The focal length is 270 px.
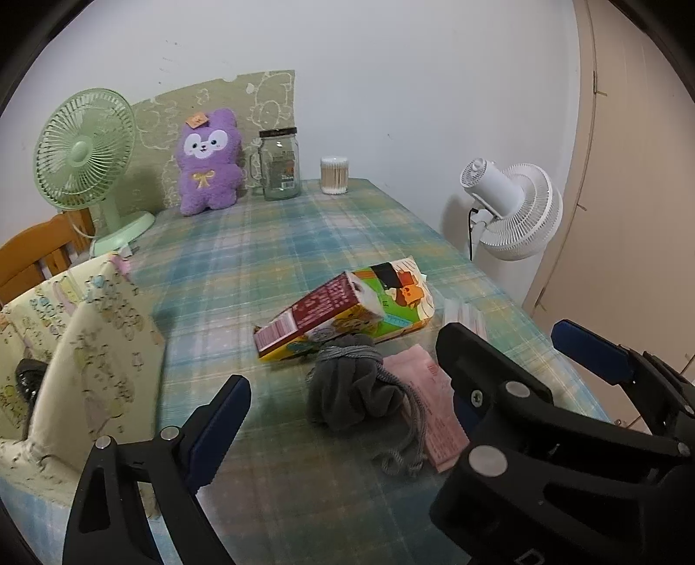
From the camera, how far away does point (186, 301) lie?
242mm

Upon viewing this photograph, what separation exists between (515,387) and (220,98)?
648 millimetres

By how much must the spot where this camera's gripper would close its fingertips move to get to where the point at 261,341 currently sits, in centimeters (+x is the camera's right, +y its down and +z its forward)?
(-5.3, -1.2, 2.4)

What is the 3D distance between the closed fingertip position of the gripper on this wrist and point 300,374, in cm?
6.5

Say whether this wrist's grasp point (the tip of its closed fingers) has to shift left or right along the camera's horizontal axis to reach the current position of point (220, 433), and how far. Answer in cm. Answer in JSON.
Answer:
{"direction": "left", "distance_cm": 4.6}

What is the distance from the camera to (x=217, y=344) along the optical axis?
201 millimetres

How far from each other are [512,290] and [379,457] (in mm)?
1273

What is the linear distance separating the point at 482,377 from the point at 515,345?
16.7cm

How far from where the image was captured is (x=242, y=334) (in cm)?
21.1

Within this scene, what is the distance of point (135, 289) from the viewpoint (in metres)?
0.15

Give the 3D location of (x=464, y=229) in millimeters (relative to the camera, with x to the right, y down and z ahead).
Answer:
(382, -247, 810)

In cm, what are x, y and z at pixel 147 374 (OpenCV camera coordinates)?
(-14.4, 5.0, 14.5)

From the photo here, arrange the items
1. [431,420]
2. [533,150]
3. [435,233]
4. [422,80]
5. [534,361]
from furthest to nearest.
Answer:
[533,150] → [422,80] → [435,233] → [534,361] → [431,420]

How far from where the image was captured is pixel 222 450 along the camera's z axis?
0.08 metres

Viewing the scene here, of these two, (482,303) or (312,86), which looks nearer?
(482,303)

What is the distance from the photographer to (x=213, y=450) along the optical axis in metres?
0.07

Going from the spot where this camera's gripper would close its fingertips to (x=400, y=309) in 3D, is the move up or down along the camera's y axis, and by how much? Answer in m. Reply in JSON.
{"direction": "up", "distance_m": 0.030}

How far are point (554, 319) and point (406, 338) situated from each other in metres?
1.18

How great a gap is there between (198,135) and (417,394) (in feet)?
1.83

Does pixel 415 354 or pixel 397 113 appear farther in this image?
pixel 397 113

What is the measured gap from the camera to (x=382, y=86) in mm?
469

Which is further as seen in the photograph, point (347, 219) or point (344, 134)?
point (344, 134)

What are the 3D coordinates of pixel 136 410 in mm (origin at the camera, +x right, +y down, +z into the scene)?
(-132, 66, 116)

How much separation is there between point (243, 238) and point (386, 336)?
0.847ft

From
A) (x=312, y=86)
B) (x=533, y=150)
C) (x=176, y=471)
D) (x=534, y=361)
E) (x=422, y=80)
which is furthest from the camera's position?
(x=533, y=150)

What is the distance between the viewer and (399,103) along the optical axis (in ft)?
1.66

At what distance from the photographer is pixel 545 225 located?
478mm
